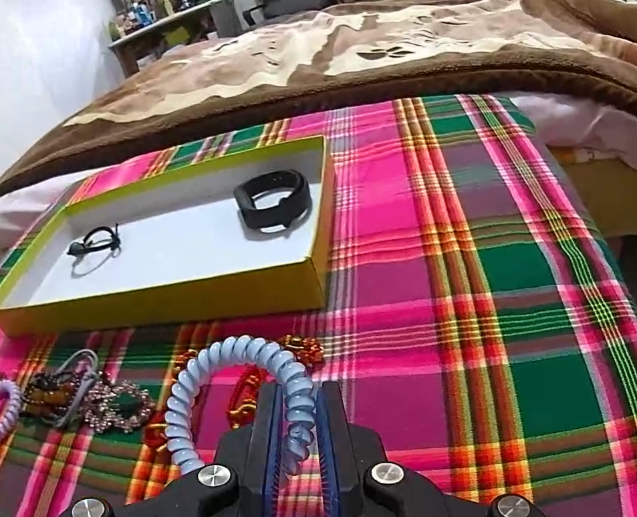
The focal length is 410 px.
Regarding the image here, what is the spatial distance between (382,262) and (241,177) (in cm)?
15.6

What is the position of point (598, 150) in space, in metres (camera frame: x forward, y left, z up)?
(0.479, -0.406, 0.165)

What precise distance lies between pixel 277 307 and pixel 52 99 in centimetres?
212.3

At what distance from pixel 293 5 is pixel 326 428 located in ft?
8.375

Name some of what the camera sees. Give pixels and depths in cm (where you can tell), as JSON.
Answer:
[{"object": "yellow box", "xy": [165, 299], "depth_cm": 21.5}, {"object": "blue coil bracelet", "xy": [232, 372]}]

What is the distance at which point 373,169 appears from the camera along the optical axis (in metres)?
0.312

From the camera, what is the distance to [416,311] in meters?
0.197

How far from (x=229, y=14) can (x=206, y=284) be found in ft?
8.258

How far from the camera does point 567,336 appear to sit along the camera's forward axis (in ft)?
0.534

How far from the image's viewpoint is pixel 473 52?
69.6 cm

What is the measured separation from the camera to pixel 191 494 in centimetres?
6.4

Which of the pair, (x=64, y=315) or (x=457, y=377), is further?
(x=64, y=315)

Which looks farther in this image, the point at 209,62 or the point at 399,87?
the point at 209,62

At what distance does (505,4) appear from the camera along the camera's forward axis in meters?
1.171

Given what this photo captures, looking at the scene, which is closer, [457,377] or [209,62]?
[457,377]

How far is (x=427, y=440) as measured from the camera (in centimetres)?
14.6

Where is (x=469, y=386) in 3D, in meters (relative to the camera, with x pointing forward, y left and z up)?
(0.159, -0.065, -0.053)

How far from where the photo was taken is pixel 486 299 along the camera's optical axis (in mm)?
191
